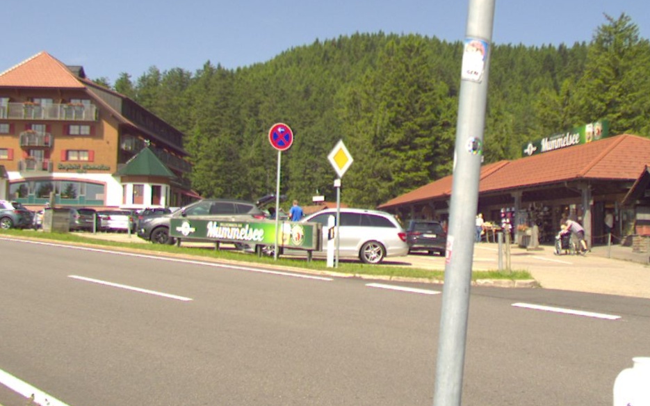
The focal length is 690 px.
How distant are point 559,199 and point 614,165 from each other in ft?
20.4

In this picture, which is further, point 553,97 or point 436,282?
point 553,97

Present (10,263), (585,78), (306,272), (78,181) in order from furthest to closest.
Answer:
1. (78,181)
2. (585,78)
3. (10,263)
4. (306,272)

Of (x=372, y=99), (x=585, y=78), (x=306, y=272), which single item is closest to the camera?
(x=306, y=272)

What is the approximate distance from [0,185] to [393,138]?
45.1 metres

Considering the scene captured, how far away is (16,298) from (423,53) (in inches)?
2606

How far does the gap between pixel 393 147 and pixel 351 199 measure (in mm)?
7263

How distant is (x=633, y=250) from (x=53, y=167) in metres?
67.3

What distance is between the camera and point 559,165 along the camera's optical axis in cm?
3591

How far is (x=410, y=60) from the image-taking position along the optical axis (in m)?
73.6

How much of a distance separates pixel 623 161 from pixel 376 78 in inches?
1742

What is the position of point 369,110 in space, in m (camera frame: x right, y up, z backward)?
(4.88, 9.80, -75.16)

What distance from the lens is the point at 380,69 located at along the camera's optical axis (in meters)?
75.1

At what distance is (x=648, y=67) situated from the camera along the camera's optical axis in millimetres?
68434

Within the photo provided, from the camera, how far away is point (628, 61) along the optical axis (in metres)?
68.8

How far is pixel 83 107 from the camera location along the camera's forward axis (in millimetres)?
78769

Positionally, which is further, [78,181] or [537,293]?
[78,181]

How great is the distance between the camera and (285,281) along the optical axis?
12.4 meters

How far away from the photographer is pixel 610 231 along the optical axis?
31.5 m

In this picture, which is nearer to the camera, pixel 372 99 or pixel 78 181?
pixel 372 99

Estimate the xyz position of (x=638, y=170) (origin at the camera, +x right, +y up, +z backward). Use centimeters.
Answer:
(1399, 141, -3048)

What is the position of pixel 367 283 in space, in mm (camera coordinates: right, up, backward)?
(754, -1374, -12149)

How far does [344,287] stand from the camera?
11.8 metres
